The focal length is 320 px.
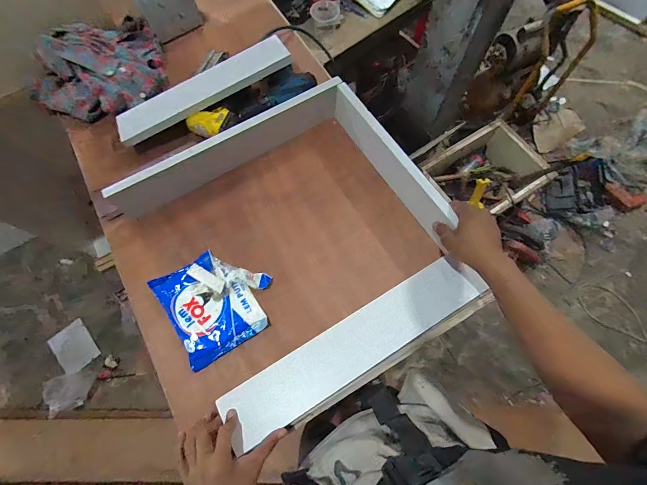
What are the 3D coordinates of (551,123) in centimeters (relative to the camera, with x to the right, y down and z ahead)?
(126.6, -66.1, 175.3)

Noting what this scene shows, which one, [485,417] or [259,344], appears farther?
[485,417]

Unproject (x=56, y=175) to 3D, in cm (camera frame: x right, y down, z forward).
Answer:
(-113.9, -28.4, 134.5)

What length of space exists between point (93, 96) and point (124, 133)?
5.24 inches

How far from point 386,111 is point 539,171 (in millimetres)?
771

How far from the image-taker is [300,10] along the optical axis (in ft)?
3.441

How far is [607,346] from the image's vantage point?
147.6 cm

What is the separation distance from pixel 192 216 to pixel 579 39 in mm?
2100

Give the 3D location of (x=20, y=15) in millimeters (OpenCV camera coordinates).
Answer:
(-822, -616, 855)

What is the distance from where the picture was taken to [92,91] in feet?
2.259

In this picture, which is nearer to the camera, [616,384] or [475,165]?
[616,384]

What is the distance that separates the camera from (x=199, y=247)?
23.96 inches

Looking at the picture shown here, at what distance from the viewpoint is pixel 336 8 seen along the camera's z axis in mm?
1013

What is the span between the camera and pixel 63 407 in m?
1.311

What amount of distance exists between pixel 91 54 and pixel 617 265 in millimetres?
2177

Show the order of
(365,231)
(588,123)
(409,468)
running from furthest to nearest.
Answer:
(588,123)
(365,231)
(409,468)

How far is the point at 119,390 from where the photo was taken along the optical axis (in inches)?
56.61

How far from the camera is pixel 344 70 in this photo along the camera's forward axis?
4.149 feet

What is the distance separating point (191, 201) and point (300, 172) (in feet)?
0.761

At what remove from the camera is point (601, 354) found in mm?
369

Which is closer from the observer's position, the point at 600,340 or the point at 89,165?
the point at 89,165

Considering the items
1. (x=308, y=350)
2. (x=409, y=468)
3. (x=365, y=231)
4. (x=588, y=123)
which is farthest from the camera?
(x=588, y=123)

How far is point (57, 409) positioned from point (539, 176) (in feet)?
7.641
